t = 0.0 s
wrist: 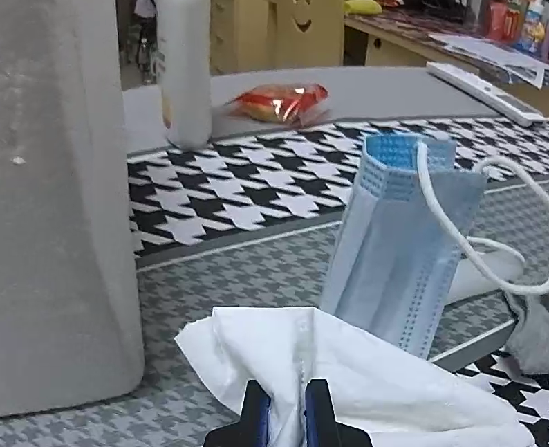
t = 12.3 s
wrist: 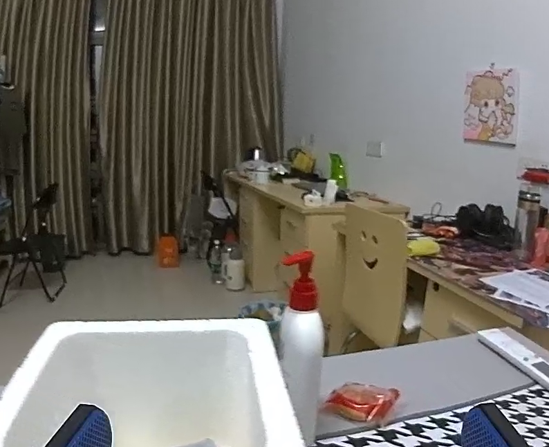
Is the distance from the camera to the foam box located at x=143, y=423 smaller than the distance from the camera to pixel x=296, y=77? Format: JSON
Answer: {"result": true}
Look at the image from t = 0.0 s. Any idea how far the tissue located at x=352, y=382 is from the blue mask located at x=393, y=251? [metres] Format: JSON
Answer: {"result_m": 0.046}
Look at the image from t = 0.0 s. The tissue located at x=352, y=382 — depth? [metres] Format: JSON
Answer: {"result_m": 0.126}
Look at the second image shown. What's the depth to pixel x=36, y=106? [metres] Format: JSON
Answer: {"result_m": 3.196}
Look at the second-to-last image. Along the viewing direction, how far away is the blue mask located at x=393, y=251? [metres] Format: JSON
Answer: {"result_m": 0.139}
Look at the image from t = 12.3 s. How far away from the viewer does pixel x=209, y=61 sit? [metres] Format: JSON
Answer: {"result_m": 3.608}
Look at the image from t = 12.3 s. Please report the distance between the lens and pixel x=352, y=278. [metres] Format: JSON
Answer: {"result_m": 1.416}
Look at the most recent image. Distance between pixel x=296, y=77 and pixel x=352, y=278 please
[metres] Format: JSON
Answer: {"result_m": 2.495}
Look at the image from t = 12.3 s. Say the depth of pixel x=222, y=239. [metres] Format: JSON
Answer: {"result_m": 3.215}
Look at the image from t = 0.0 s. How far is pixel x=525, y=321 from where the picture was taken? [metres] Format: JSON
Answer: {"result_m": 0.182}
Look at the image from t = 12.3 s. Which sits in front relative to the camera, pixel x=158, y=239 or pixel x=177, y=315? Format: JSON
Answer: {"result": "pixel x=177, y=315"}
